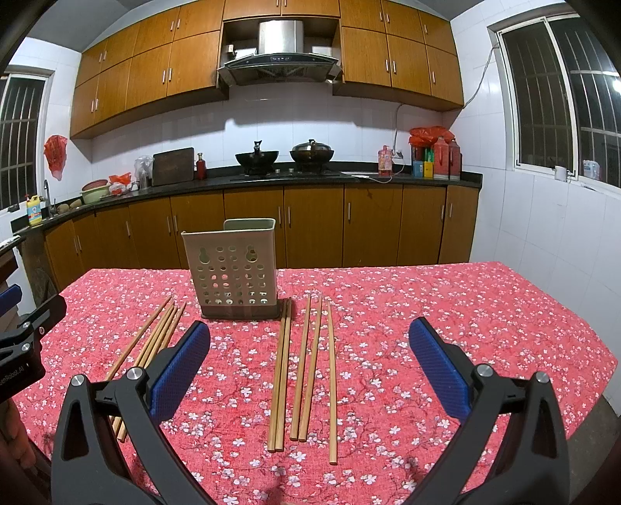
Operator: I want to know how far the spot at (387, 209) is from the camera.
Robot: Around 1.545 metres.
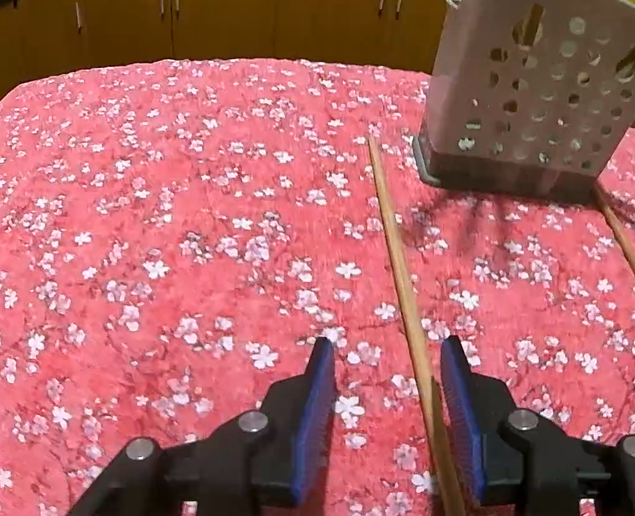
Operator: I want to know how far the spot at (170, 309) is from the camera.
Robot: Around 0.162 metres.
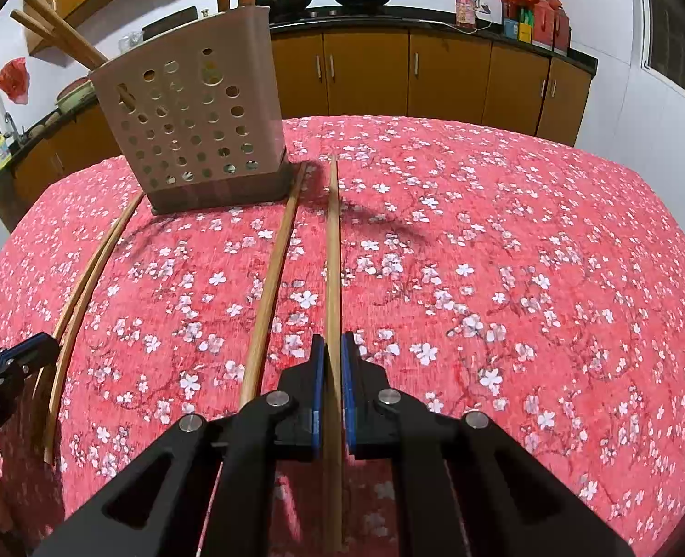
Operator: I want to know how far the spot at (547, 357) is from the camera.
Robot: Around 0.118 metres.
